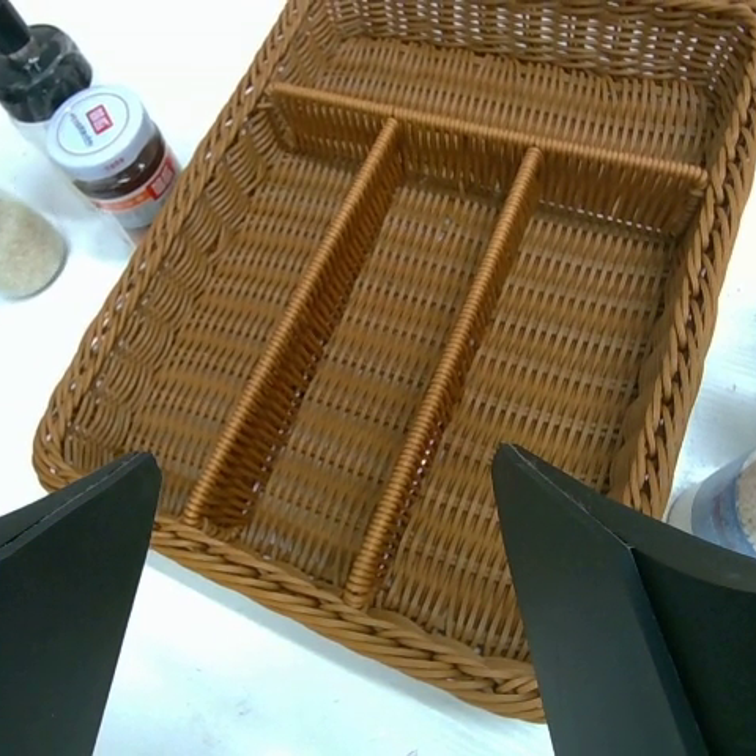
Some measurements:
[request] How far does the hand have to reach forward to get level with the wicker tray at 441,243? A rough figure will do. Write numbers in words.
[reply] nine inches
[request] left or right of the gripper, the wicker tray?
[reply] right
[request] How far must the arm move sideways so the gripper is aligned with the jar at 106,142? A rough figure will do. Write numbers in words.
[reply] left: five inches
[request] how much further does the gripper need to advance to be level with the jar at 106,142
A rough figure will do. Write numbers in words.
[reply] ten inches
